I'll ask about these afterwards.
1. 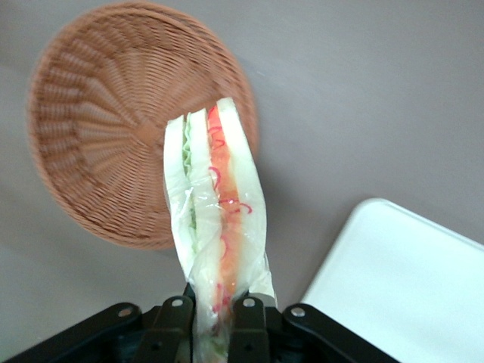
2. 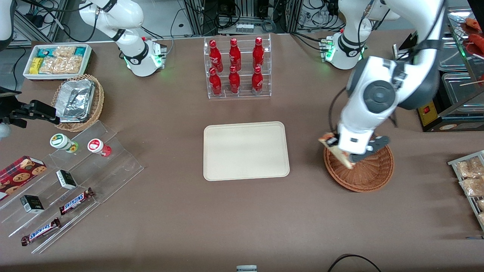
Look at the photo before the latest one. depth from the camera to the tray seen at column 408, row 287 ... 404 mm
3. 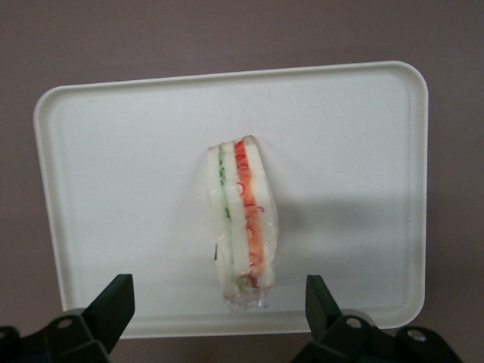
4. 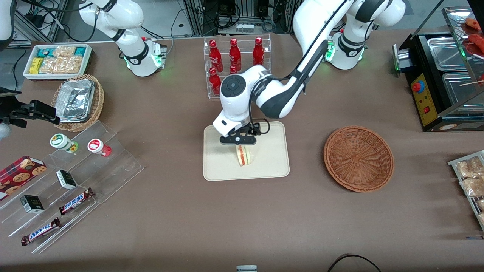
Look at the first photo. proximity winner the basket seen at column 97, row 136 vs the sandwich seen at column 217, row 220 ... the sandwich
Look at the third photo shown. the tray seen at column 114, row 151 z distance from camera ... 298 mm
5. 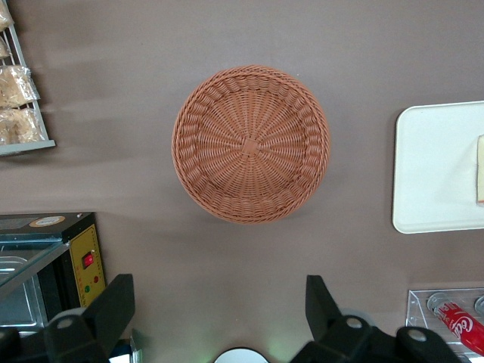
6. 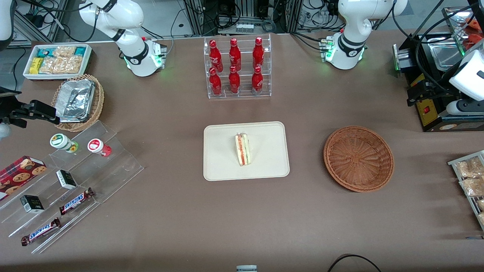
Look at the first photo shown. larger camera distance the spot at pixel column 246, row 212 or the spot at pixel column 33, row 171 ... the spot at pixel column 33, row 171
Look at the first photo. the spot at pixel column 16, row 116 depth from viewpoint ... 426 mm
